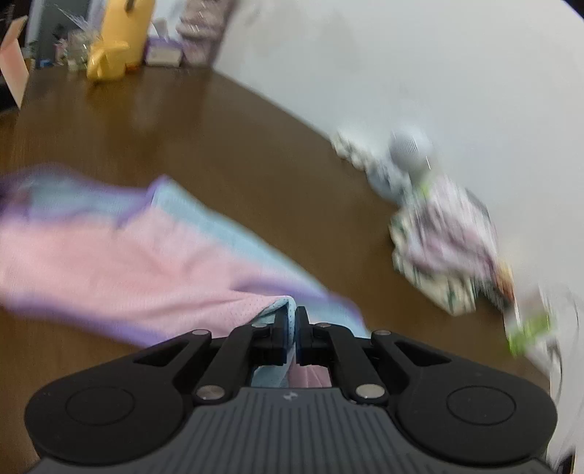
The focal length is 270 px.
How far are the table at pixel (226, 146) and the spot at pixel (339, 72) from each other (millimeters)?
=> approx. 321 mm
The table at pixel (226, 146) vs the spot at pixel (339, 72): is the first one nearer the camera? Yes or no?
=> yes
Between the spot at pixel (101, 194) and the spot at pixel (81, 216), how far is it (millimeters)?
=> approx. 36 mm
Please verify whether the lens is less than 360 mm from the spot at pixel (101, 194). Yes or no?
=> yes
